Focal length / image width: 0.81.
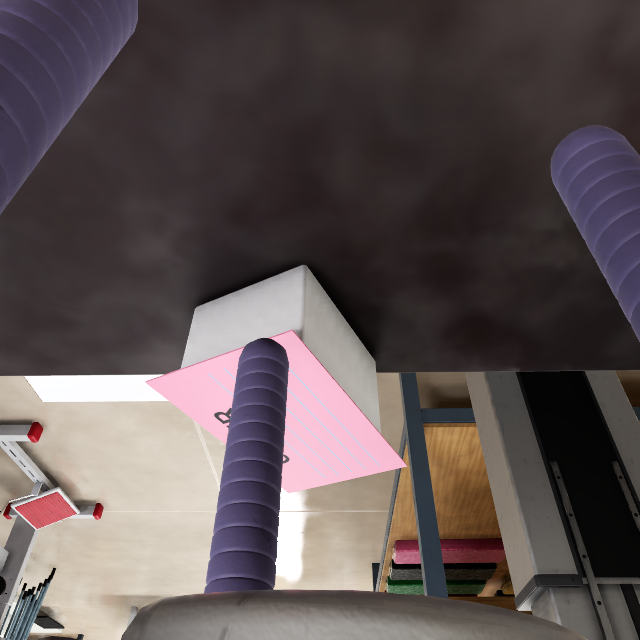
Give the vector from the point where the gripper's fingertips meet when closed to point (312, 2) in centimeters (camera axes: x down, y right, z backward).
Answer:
(-7.5, -0.3, -4.0)

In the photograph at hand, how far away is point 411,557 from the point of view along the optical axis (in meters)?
2.300

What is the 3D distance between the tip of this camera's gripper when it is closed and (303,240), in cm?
11.6

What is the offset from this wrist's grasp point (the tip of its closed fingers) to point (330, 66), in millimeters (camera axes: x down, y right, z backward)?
(-60, 3, -56)

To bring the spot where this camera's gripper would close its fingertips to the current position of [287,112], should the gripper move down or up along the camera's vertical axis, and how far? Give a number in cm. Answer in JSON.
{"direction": "up", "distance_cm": 4.9}

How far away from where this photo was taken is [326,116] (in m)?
0.207

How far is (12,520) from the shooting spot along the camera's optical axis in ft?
9.181

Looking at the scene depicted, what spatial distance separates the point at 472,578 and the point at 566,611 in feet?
6.670

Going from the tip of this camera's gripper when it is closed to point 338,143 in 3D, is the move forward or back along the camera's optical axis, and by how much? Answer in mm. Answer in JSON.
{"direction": "forward", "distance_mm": 78}

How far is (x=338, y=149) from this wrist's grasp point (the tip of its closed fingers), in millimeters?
89

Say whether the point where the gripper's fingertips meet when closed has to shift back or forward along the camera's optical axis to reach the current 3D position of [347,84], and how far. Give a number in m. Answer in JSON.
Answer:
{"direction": "forward", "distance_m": 0.061}

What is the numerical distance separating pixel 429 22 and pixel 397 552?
237.5 centimetres

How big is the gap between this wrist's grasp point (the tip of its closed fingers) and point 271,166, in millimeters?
95

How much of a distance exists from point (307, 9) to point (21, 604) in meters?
3.747

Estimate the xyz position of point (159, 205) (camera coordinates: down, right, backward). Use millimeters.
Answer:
(-52, -73, -238)

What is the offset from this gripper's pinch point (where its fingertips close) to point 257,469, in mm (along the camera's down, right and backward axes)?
(73, -17, -3)

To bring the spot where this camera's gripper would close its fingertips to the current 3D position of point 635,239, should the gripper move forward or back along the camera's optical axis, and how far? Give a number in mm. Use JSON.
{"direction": "back", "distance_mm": 45}

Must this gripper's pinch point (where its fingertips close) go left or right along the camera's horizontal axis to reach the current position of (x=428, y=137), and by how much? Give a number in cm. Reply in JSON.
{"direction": "right", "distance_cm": 4.4}

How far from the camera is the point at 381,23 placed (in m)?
0.182

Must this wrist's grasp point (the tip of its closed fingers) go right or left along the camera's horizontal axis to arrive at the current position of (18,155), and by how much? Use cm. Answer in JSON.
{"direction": "left", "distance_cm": 3.5}
